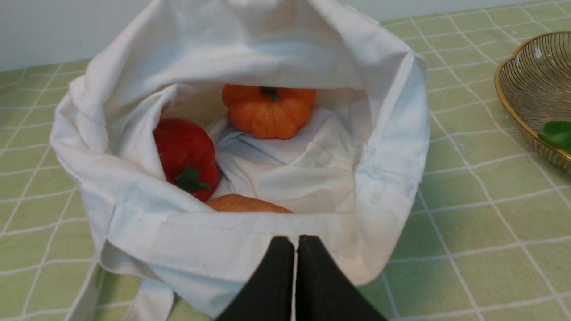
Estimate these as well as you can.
Q1. how far away is the surface at (397, 214) from the surface at (188, 238)
A1. 4.1 in

Q2. Could you estimate how far the surface at (263, 294) is from the camera?
A2. 3.3 in

Q3. Q: distance between the surface at (392, 52) and the surface at (263, 294)?
A3. 6.6 in

Q4. Find the distance between the surface at (371, 186) and the surface at (485, 195).
A4. 6.1 in

Q5. Need to know the nearer one: the surface at (188, 238) or the surface at (37, 162).
A5. the surface at (188, 238)

Q6. closer to camera: the surface at (485, 195) or the surface at (397, 214)?
A6. the surface at (397, 214)

